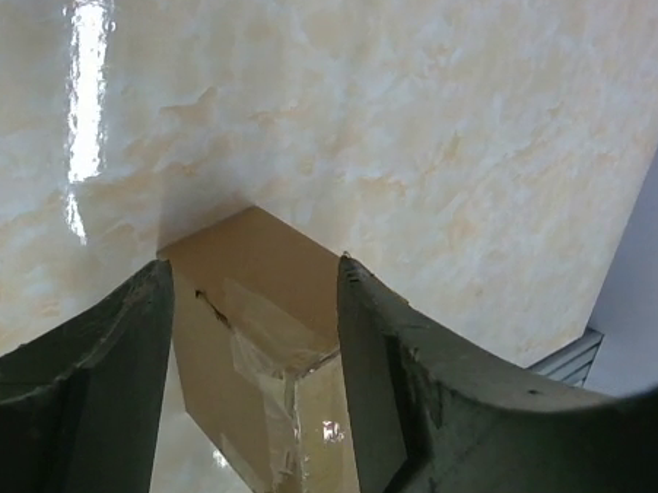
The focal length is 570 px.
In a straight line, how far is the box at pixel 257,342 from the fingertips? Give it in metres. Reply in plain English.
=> Straight-line range from the fingertips to the box at pixel 257,342: 0.072 metres.
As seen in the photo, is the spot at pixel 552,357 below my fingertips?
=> Yes.
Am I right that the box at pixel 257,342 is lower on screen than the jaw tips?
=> Yes.
